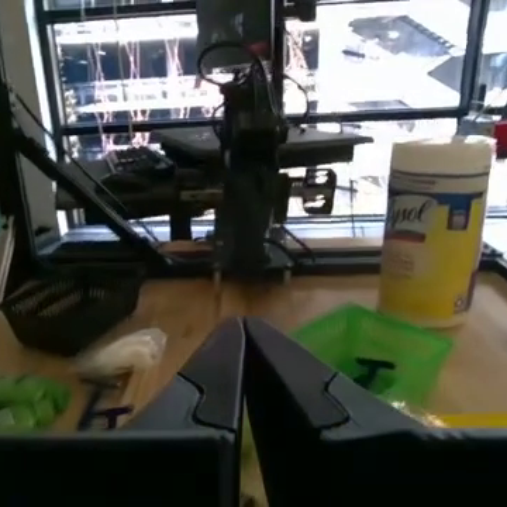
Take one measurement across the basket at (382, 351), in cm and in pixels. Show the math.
Physical size ≈ 12.2 cm
Edge pixels: (302, 328), (436, 375)
Size in pixels = √((436 − 302)² + (375 − 328)²) = 142 px
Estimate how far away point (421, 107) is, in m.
3.309
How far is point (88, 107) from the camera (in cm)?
345.2
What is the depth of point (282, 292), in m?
0.659
